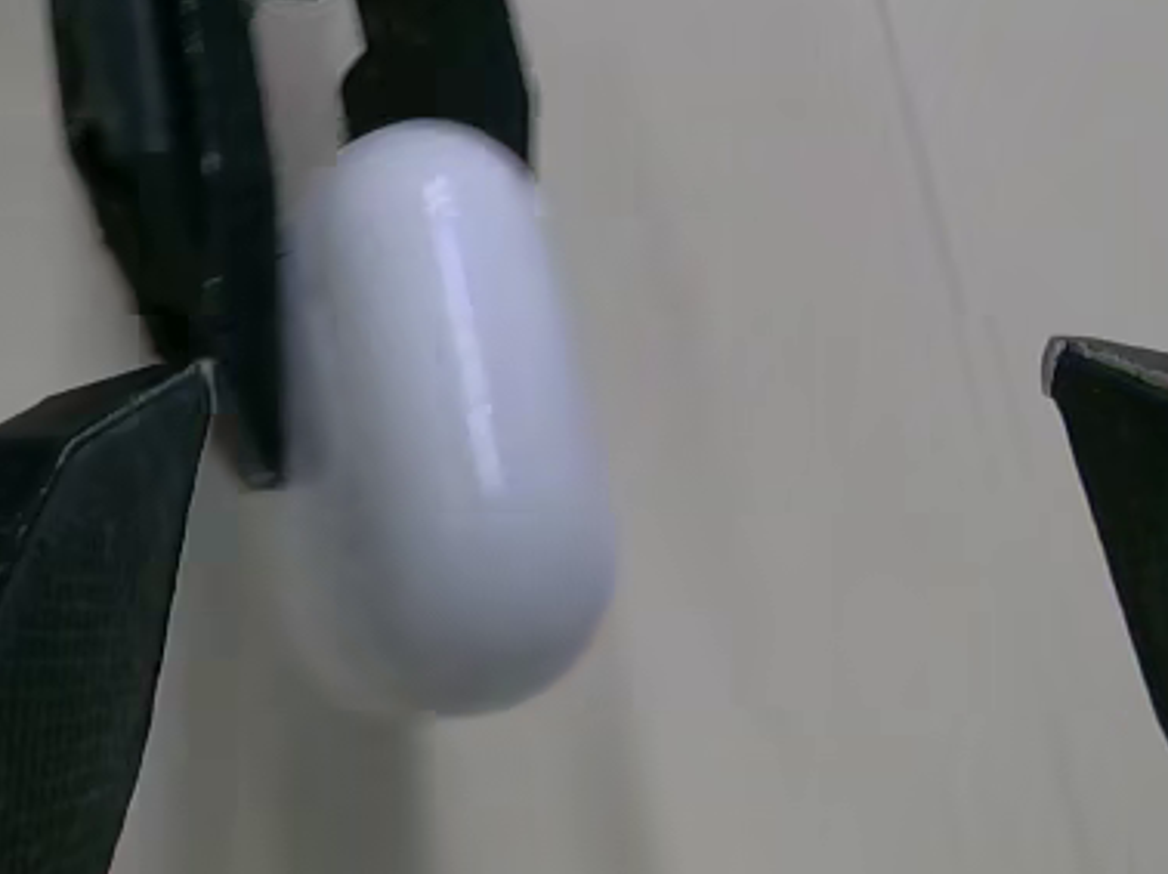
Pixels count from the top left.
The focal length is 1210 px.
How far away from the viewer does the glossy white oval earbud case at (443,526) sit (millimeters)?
Maybe 99 mm.
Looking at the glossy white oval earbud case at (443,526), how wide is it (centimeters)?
Around 2.7 cm across.
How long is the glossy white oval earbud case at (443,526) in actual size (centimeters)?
around 5.5 cm
